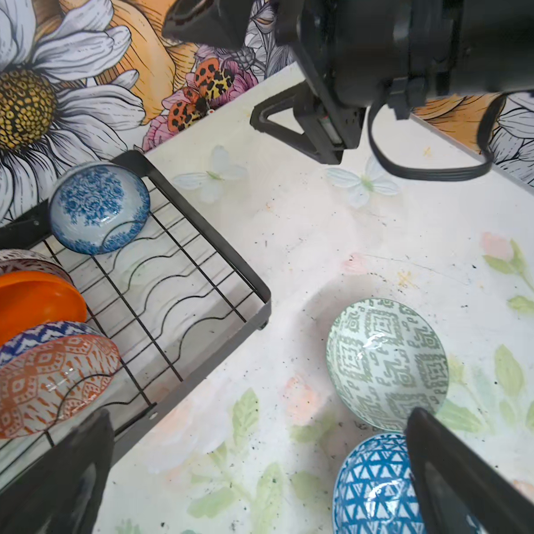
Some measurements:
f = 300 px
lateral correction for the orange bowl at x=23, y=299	left
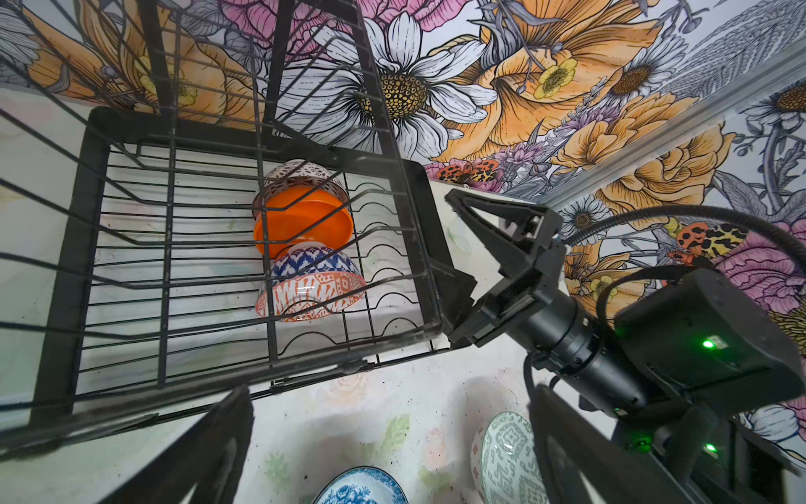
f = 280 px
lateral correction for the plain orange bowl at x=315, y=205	left
